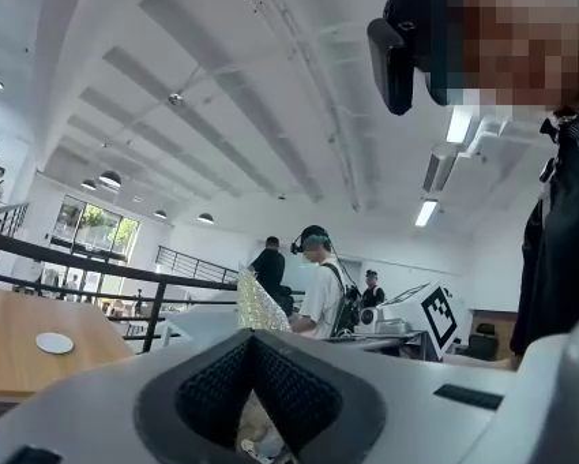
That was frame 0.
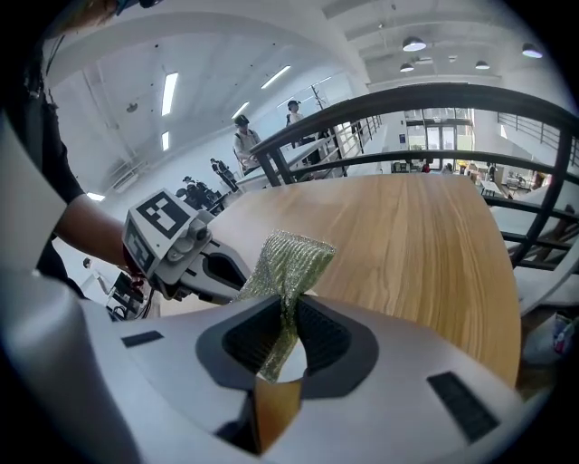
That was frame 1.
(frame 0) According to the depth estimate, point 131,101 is 9.0 feet from the camera.
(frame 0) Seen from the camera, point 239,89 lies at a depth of 8.0 feet.
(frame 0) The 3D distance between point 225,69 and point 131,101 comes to 7.5 feet.
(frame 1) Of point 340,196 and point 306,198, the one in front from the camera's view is point 340,196.
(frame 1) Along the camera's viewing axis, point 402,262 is 0.6 feet out.
